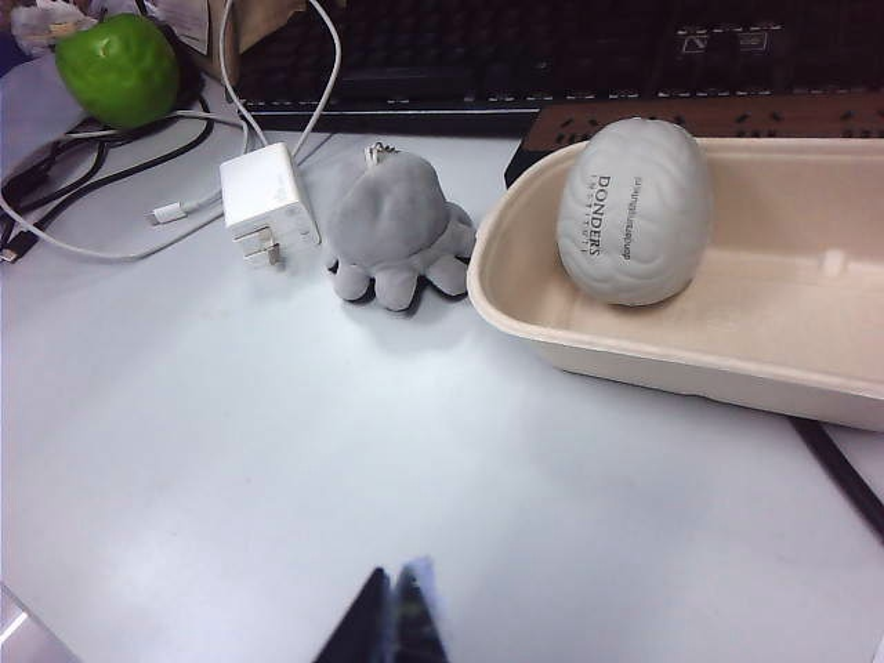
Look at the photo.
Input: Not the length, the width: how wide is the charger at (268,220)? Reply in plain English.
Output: In reality, the charger at (268,220) is 4.5 centimeters wide.
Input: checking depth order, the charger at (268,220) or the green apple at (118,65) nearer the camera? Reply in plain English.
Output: Comparing the charger at (268,220) with the green apple at (118,65), the nearer to the camera is the charger.
